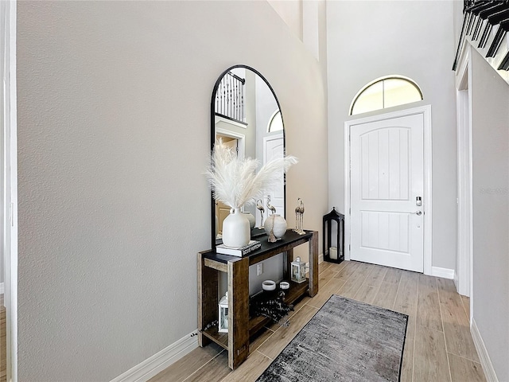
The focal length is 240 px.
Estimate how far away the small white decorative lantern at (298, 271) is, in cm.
258.6
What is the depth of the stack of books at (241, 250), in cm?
172.1
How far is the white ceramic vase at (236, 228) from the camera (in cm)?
173.4
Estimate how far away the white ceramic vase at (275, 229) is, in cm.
225.0
